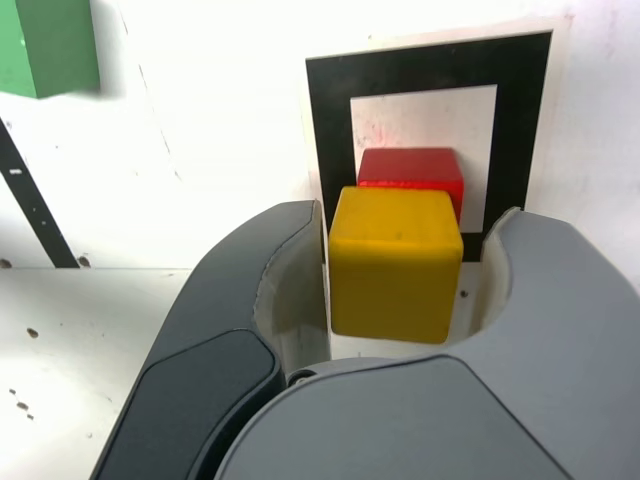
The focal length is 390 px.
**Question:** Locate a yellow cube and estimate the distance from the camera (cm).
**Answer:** <395, 261>, 12 centimetres

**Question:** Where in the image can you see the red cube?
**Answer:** <412, 166>

